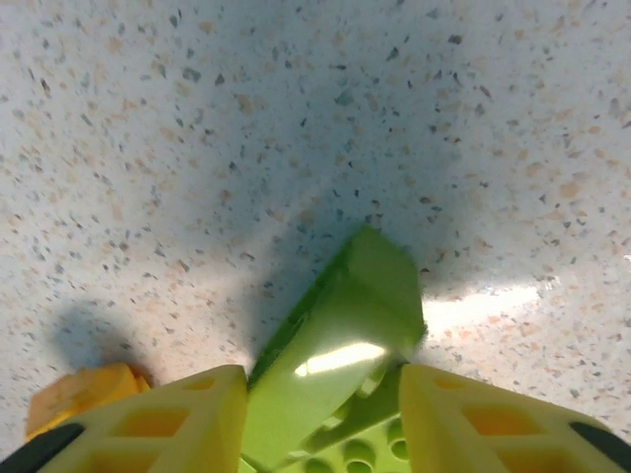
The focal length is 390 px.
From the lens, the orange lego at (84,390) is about 5 inches away.
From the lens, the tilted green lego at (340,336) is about 3 inches away.
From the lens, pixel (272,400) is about 4 inches away.
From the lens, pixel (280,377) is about 4 inches away.
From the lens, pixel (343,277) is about 3 inches away.
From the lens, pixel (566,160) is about 4 inches away.
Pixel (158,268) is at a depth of 5 inches.
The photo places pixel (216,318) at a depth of 5 inches.
